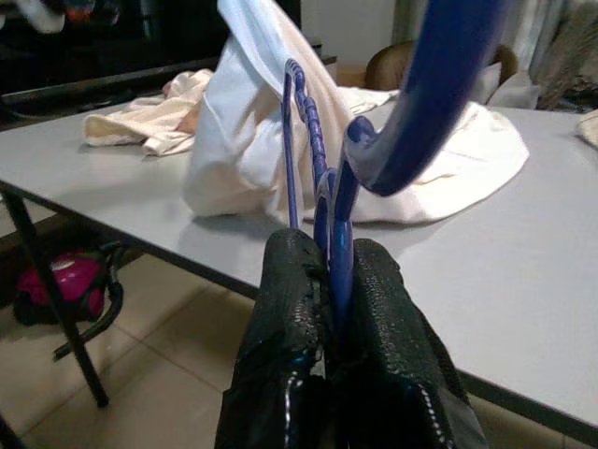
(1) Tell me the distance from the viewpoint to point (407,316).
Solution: Approximately 6.4 cm.
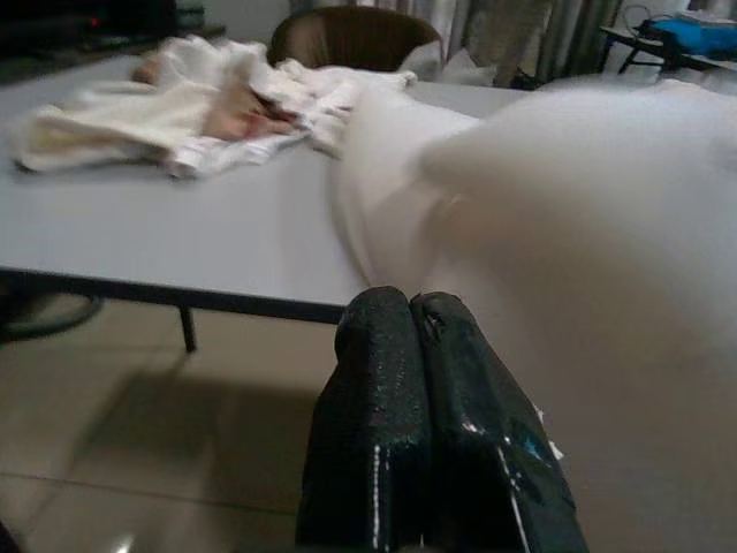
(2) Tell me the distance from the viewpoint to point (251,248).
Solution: Approximately 32.4 cm.
